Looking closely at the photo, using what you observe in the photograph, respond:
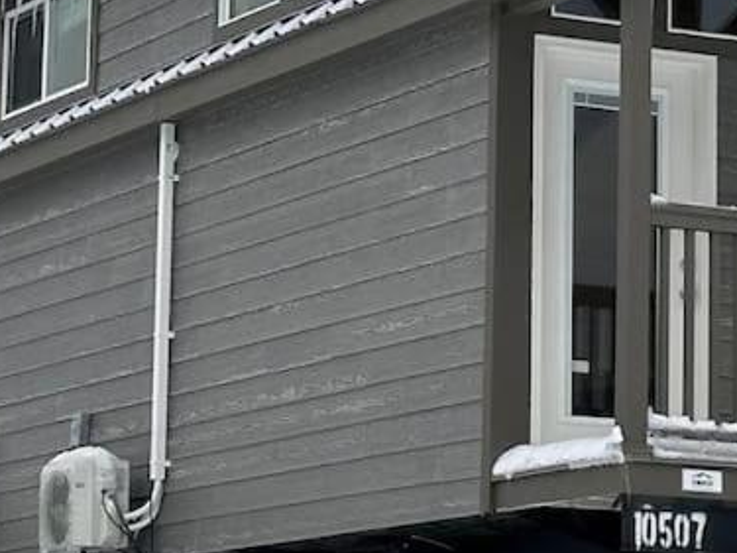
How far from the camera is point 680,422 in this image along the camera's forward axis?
12.6 meters

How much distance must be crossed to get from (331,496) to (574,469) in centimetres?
219

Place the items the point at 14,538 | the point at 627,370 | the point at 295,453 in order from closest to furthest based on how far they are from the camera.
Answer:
the point at 627,370 → the point at 295,453 → the point at 14,538

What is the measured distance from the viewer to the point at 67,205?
1732cm

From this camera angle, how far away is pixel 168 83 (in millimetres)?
15909

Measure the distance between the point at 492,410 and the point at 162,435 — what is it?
314 cm

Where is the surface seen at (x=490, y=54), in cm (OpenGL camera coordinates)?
(56, 101, -1348)

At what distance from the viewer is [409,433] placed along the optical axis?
13.9m

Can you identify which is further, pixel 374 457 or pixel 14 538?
pixel 14 538

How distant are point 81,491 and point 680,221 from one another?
464 cm

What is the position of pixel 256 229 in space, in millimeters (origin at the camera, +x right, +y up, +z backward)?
(-580, 245, -15364)

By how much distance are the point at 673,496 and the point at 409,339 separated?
1.94 m

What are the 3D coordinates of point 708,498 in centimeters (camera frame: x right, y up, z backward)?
(144, -94, -1261)

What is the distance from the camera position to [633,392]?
12423 millimetres

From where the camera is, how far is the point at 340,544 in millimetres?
14717

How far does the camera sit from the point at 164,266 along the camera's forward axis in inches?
631

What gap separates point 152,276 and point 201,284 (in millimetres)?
560

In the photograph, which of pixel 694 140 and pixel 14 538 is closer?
pixel 694 140

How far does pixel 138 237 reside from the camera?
648 inches

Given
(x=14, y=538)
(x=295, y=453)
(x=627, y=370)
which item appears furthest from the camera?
(x=14, y=538)

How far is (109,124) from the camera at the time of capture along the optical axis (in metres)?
16.6

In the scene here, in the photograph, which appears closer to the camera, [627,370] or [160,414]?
[627,370]

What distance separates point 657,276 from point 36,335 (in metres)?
5.38
